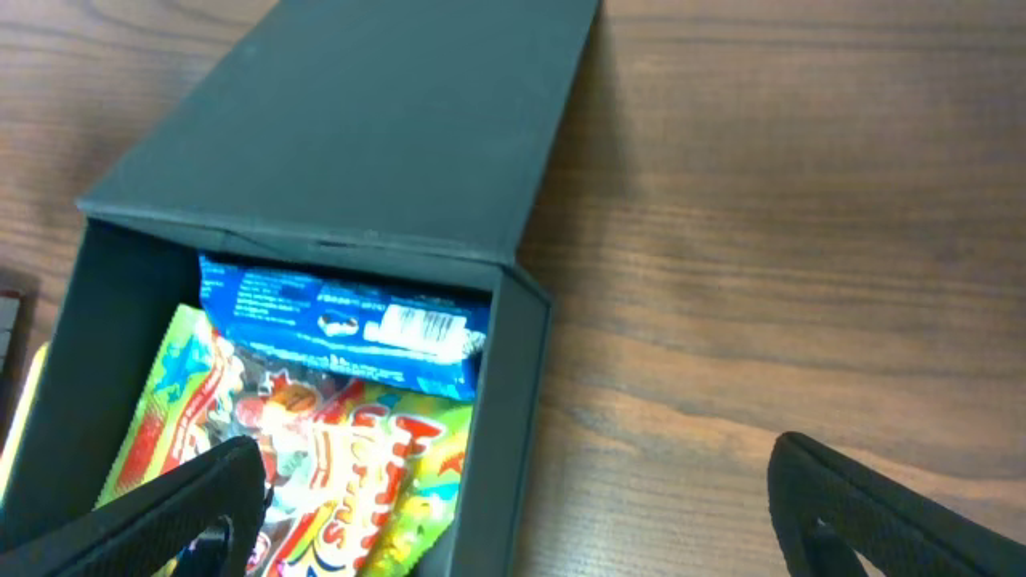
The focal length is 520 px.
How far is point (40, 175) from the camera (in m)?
0.359
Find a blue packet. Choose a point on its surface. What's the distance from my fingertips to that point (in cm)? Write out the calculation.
Where the fingertips would meet: at (507, 477), depth ≈ 9.5 cm
Blue packet: at (396, 337), depth ≈ 21.4 cm
Ahead = object depth - fingertip depth = 21.4 - 9.5 = 11.9 cm
Right of the fingertips ≈ -4.5 cm
Down from the fingertips ≈ -1.4 cm
Straight-line distance = sqrt(ahead^2 + right^2 + down^2) = sqrt(11.9^2 + (-4.5)^2 + (-1.4)^2) = 12.8 cm
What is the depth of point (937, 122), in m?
0.221
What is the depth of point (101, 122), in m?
0.353
